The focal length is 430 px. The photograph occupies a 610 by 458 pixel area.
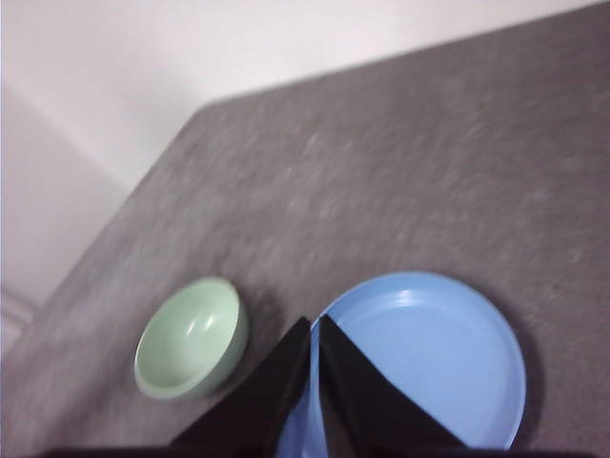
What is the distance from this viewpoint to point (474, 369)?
35.3cm

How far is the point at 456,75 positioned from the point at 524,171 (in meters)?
0.23

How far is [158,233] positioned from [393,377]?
520 mm

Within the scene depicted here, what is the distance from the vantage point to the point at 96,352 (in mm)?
621

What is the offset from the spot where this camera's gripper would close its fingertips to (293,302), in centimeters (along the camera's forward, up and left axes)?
(37.5, -5.8, 2.4)

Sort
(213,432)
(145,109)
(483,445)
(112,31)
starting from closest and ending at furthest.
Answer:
(213,432) → (483,445) → (112,31) → (145,109)

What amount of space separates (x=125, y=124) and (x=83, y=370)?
673mm

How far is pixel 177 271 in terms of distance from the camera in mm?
653

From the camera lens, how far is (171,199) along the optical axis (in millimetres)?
813

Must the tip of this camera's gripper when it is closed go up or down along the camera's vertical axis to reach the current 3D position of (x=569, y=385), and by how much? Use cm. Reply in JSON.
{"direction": "down", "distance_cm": 8.6}

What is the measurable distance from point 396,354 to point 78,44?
981 mm

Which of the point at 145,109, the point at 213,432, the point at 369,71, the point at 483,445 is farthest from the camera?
the point at 145,109

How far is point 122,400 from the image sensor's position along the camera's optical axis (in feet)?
1.75

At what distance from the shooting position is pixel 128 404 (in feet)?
1.72

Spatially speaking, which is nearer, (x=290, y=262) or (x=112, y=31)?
(x=290, y=262)

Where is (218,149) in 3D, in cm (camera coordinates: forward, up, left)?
(85.6, 15.6, 18.7)

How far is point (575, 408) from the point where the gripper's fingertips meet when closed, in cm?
27.9

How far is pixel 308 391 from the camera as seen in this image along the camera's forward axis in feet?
0.37

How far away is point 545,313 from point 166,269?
0.53m

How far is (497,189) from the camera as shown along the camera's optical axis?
0.46m

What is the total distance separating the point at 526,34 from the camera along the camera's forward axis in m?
0.61

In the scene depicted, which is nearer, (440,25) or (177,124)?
(440,25)

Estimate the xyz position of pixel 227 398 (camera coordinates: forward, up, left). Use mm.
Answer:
(80, -32, 16)

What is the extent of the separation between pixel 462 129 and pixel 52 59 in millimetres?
941

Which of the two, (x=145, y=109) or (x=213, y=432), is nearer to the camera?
(x=213, y=432)

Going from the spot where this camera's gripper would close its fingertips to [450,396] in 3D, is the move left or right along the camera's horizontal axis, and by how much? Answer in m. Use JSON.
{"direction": "right", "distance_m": 0.110}

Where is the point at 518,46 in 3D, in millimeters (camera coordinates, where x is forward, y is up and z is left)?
(601, 252, -287)
